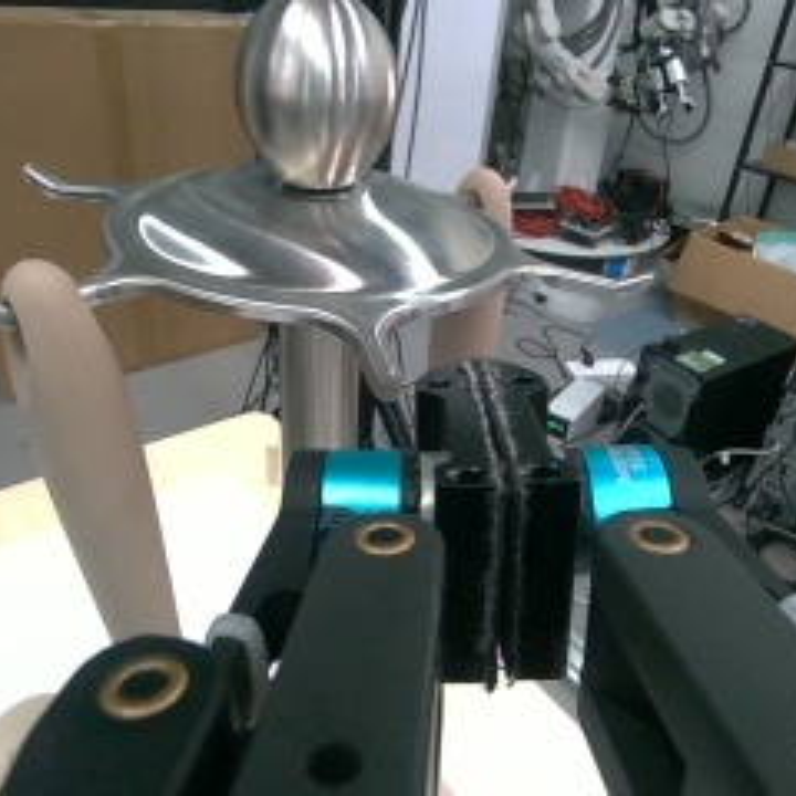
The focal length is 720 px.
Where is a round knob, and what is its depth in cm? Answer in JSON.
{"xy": [316, 61], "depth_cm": 12.8}
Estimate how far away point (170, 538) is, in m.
0.607
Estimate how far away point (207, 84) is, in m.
1.769
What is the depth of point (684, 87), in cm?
266.3
